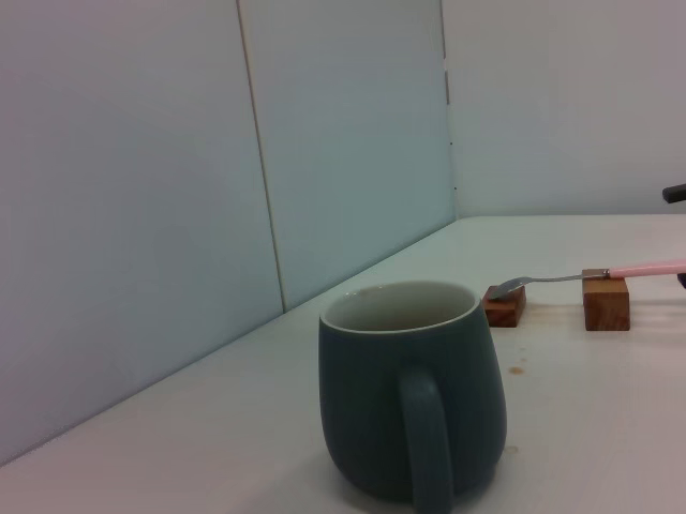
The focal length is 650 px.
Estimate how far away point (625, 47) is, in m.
0.759
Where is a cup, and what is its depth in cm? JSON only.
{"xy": [413, 398], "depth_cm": 26.1}
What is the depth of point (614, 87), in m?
0.777
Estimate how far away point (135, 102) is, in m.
0.466
